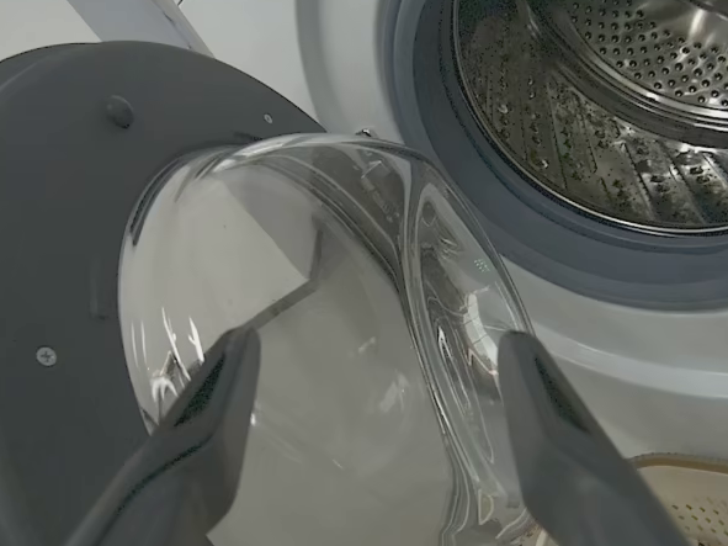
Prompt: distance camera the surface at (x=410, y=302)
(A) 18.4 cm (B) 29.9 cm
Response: (B)

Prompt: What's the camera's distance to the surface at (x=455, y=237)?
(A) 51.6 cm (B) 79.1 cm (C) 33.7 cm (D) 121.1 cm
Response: (C)

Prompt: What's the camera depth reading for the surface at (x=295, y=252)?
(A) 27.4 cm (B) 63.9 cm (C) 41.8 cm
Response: (A)

